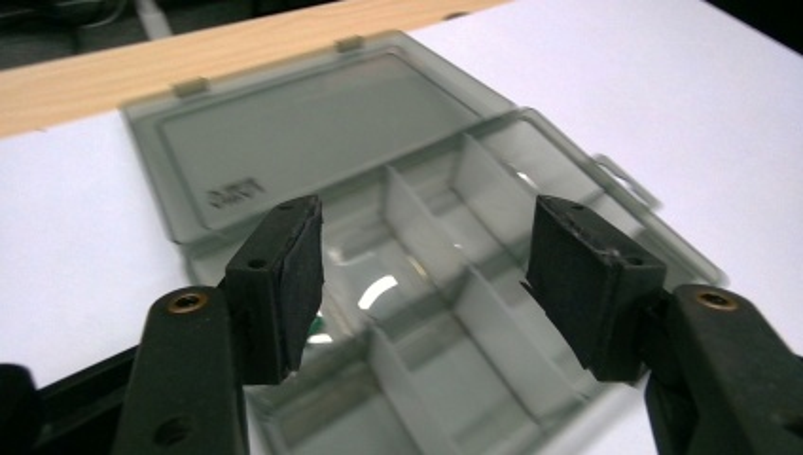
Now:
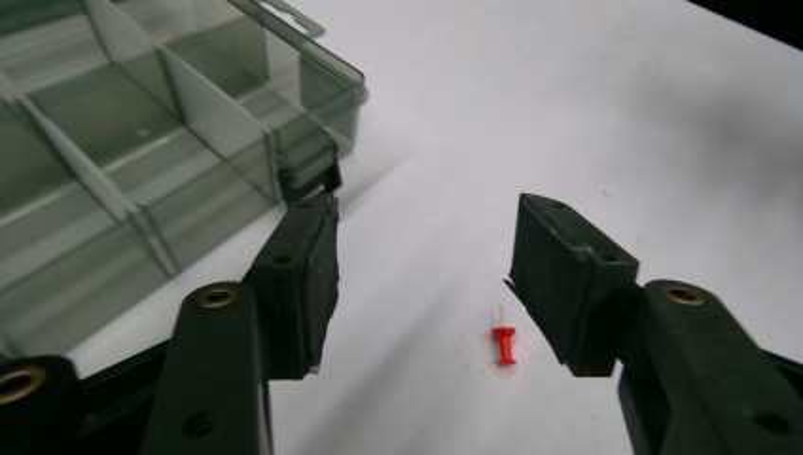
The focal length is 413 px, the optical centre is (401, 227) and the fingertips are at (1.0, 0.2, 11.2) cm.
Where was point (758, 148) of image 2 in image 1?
out of view
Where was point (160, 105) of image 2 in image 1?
[501, 245]
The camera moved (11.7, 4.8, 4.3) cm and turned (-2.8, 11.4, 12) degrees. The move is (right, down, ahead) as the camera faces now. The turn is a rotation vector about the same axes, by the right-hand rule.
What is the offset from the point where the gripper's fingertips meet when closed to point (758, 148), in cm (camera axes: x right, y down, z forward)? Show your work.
Match in image 1: out of view, so can't triangulate
Estimated depth ~ 25.9 cm
Right of the camera ~ 22.7 cm
Down from the camera ~ -5.0 cm
Offset = (right, down, depth) - fingertips = (22.7, -5.0, 25.9) - (1.0, 0.2, 11.2) = (21.7, -5.2, 14.7) cm
Between the fingers? no
